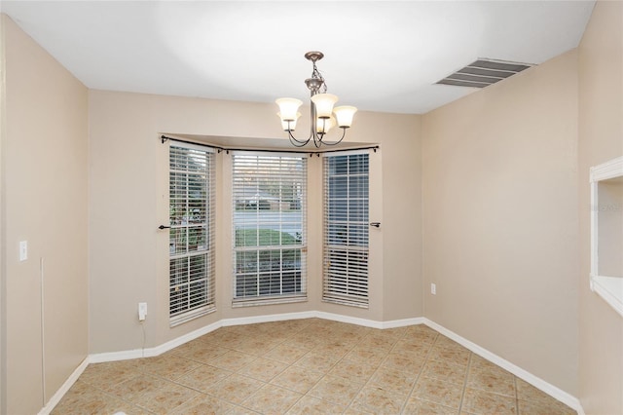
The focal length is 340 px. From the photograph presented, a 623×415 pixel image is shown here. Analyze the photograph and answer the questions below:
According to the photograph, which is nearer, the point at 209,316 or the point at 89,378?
the point at 89,378

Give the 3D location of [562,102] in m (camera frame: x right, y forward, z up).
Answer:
(1.80, 2.42, 0.75)

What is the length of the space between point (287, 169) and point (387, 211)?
1.33m

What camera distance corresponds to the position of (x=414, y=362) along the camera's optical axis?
121 inches

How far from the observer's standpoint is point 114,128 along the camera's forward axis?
3.12m

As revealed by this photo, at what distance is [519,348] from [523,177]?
1.40 metres

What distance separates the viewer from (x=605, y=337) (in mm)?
1796

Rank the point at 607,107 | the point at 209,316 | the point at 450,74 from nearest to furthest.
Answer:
the point at 607,107
the point at 450,74
the point at 209,316

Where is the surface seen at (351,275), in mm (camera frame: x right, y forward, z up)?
(497, 4156, -832)

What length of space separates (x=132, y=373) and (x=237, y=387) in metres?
0.96

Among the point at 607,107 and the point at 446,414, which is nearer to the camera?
the point at 607,107

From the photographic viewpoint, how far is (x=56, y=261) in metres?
2.53

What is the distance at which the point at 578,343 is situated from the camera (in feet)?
7.68

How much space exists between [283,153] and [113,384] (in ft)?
9.31

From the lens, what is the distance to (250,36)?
217 cm

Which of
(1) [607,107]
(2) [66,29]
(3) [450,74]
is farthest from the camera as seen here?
(3) [450,74]

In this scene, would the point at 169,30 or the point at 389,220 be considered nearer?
the point at 169,30

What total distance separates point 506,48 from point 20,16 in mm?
3044

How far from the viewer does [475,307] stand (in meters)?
3.27

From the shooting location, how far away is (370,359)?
3139 mm

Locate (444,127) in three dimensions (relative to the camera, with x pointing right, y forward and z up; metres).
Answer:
(1.45, 3.68, 0.87)

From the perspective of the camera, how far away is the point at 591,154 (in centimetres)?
205

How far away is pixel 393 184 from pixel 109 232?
2984 mm
